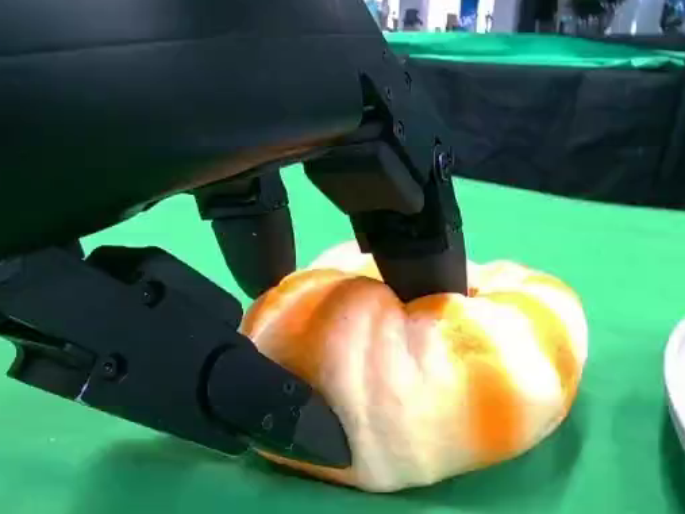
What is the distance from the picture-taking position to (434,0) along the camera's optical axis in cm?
301.7

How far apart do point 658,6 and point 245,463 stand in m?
1.572

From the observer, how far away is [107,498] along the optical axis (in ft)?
0.466

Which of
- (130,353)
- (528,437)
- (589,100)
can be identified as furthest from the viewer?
(589,100)

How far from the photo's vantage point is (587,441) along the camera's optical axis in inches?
6.20

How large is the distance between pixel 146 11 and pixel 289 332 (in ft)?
0.282

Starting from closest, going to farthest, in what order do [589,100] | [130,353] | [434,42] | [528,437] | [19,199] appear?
1. [19,199]
2. [130,353]
3. [528,437]
4. [589,100]
5. [434,42]

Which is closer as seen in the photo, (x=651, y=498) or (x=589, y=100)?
(x=651, y=498)

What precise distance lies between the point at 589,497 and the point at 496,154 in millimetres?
724

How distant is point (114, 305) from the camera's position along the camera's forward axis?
0.084 meters

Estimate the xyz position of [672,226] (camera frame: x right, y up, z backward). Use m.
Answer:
(0.229, 0.021, -0.356)

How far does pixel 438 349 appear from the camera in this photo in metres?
0.127

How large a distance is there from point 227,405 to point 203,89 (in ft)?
0.185

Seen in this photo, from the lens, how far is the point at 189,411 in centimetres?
9.3

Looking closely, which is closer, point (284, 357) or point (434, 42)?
point (284, 357)

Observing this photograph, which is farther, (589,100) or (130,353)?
(589,100)

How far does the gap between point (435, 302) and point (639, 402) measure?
0.096 meters

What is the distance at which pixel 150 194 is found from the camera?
66 mm

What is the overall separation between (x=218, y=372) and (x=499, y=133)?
77.0 centimetres

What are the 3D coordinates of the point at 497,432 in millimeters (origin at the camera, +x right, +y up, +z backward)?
(37, -41, -122)

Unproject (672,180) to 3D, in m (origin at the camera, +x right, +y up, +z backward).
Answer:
(0.438, 0.102, -0.683)

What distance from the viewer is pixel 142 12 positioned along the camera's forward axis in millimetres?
61

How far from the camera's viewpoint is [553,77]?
28.46 inches
